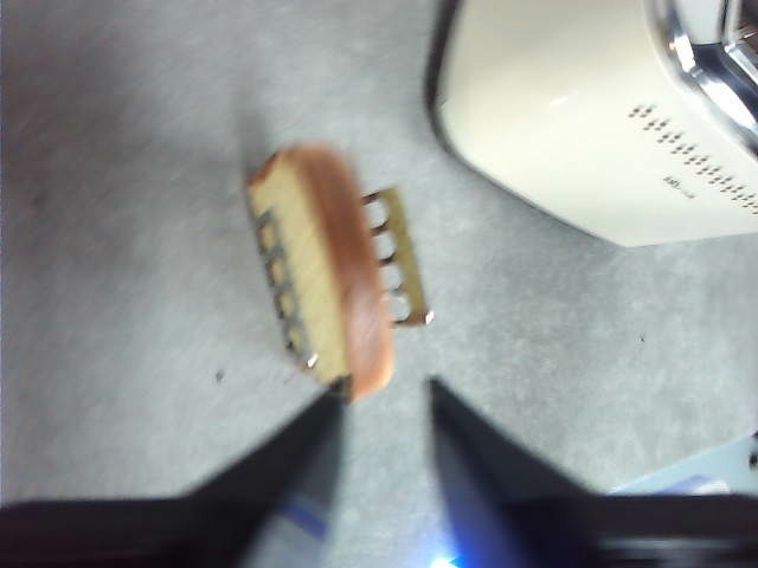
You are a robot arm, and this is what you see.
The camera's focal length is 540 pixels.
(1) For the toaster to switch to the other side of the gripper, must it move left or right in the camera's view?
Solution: Left
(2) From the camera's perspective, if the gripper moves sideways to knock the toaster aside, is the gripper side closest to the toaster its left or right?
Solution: Right
